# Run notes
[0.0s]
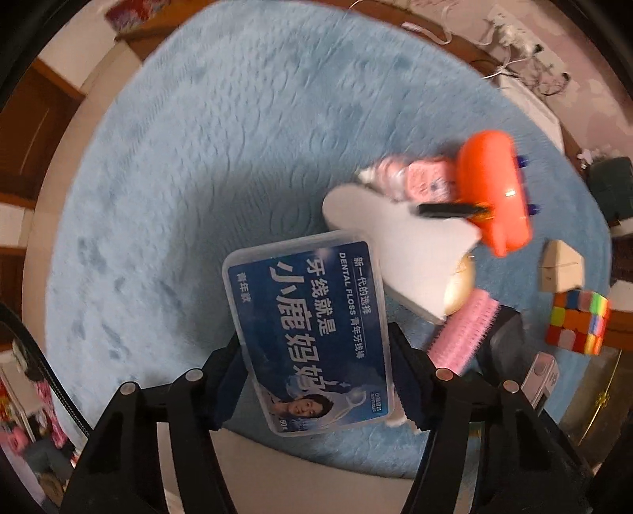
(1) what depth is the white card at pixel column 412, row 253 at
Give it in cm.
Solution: 11.3 centimetres.
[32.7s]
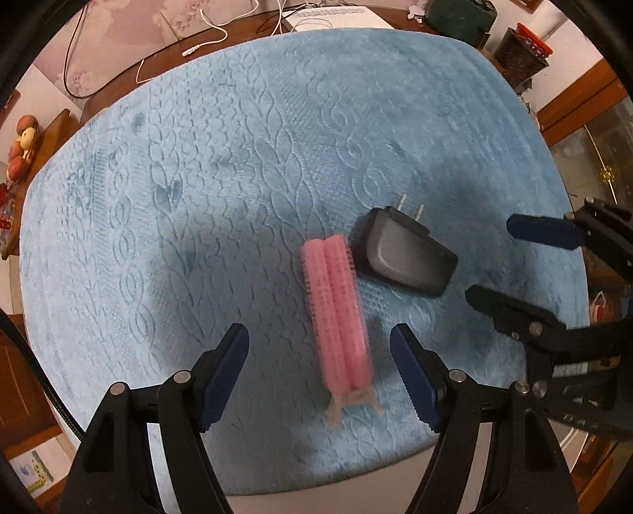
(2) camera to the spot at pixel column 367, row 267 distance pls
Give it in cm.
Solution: 12.1 centimetres.
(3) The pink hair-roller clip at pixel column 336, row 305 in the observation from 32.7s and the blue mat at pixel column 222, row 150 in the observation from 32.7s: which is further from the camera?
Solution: The blue mat.
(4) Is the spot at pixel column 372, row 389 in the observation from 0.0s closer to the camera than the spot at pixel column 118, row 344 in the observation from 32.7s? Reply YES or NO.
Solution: YES.
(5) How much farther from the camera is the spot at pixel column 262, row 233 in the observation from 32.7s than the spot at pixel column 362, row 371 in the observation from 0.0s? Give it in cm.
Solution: 4.6 centimetres.
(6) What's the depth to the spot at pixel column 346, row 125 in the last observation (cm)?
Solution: 14.7 centimetres.
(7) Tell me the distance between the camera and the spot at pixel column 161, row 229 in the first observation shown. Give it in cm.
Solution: 14.0 centimetres.
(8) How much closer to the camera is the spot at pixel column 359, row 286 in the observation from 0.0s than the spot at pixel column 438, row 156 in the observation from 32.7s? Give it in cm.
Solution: 5.9 centimetres.
